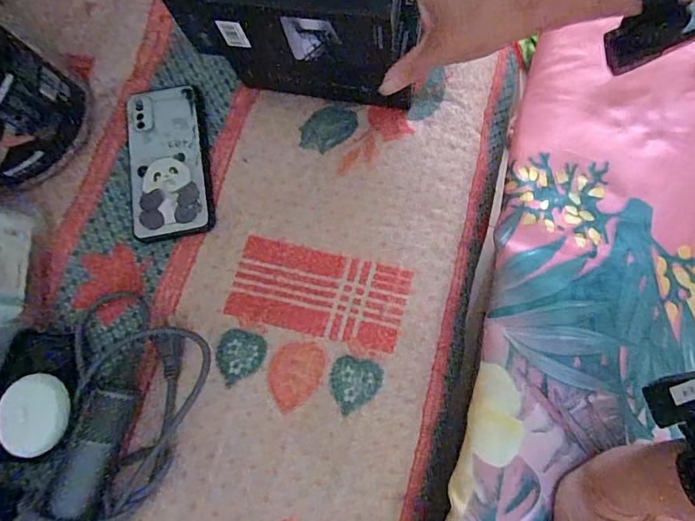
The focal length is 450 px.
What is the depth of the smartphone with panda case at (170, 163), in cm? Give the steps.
Opposite edges: (161, 88), (177, 238)
True size ≈ 15.3 cm
Size in the image = √((177 − 161)² + (238 − 88)²) = 151 px
Depth = focal length × true size ÷ size in the image = 450 × 15.3 ÷ 151 = 45.6 cm
